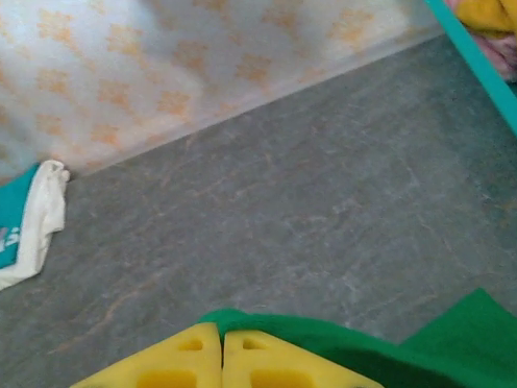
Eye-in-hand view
> If the green t-shirt at (470, 346) must leave the photo by the nearest side, which way does it travel, right or left?
Right
> For a grab at the centre of this view, which way should the robot correct to get the teal basket at (438, 5), left or right?
Right
> With sorted(objs, key=lambda o: o.x), would the teal basket at (438, 5) appear before or after a detection at the image's centre column?
After
